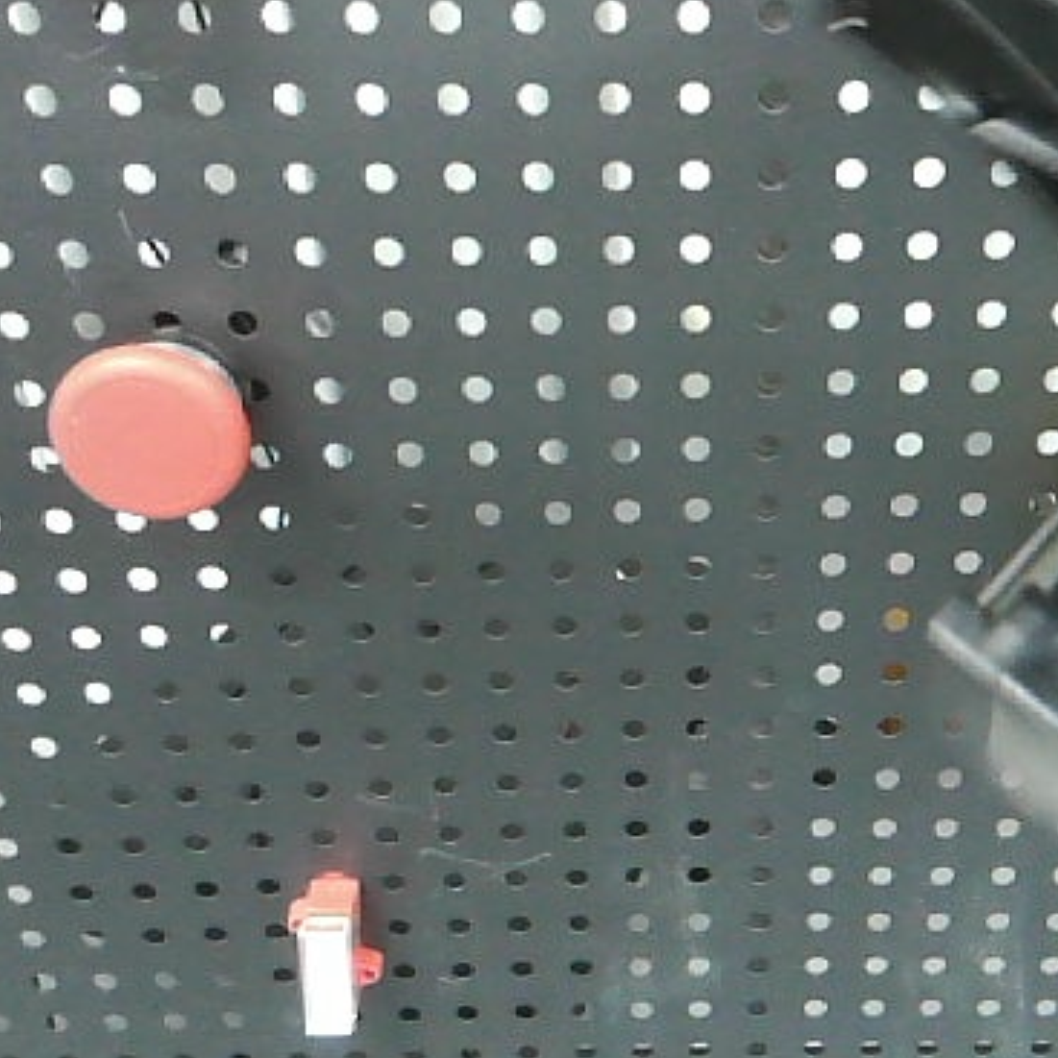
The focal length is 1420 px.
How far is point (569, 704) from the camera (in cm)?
34.6
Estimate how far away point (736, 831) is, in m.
0.364
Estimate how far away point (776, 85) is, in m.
0.280
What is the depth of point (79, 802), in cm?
35.5
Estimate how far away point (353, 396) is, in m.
0.306
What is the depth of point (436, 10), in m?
0.272
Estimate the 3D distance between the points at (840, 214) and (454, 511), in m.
0.109
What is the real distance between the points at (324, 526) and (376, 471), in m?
0.019
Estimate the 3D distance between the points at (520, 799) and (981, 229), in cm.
18.3
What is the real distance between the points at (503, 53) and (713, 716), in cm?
16.6
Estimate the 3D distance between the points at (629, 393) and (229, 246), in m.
0.088
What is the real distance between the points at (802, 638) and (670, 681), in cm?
3.4
